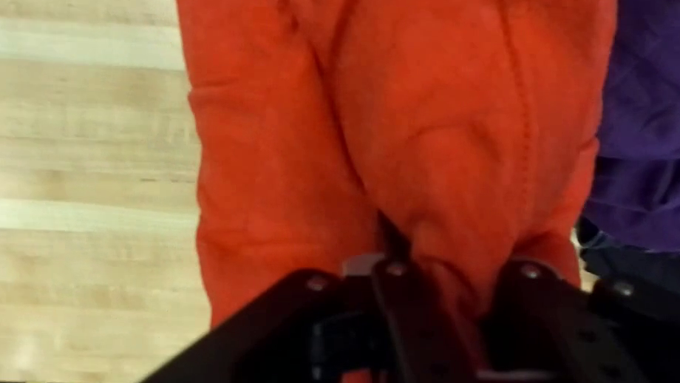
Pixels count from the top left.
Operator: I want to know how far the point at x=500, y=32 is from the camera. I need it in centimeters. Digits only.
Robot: 12.7
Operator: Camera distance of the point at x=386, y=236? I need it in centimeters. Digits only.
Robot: 14.7
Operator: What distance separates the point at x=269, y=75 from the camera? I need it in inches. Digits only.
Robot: 5.8
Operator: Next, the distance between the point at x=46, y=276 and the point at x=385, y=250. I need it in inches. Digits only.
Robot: 14.6
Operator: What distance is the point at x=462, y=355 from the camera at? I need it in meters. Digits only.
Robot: 0.090
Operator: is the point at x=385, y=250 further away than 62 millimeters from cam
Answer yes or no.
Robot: Yes.
